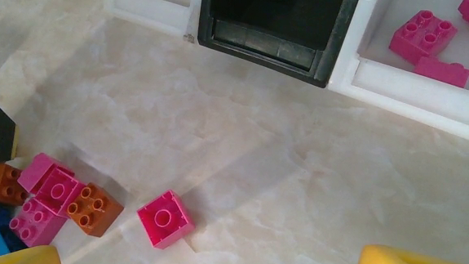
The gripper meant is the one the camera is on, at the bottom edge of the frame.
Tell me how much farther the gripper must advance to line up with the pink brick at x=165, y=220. about 4.8 in
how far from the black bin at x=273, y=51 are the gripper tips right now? about 8.0 in
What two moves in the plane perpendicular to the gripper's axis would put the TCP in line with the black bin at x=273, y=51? right: 2.1 in / up: 1.0 in
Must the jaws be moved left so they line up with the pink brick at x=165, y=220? yes
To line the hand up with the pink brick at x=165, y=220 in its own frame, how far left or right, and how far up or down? left: 1.3 in / down: 3.4 in
